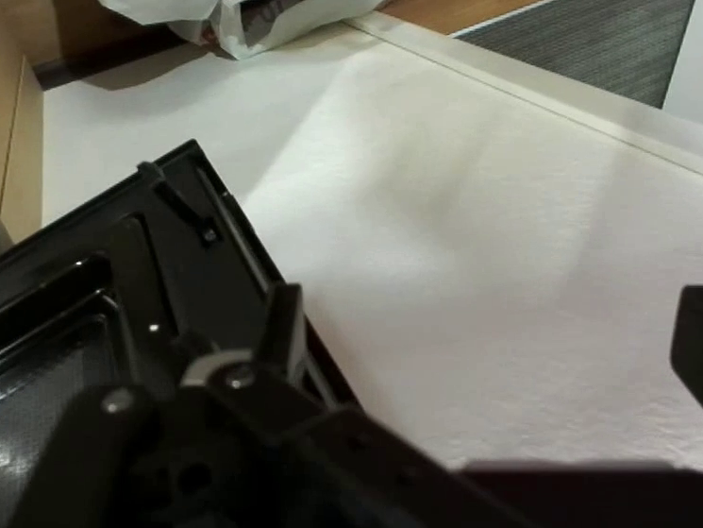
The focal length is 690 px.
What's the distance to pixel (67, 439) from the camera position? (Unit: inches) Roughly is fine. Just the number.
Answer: 4
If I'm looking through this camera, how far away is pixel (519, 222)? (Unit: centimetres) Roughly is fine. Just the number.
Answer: 42
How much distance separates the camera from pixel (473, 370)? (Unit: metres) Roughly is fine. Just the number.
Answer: 0.34
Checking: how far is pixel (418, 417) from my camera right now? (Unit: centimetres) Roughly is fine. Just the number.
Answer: 32
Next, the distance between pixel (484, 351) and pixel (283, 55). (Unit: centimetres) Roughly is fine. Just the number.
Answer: 60
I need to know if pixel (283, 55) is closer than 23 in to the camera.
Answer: no
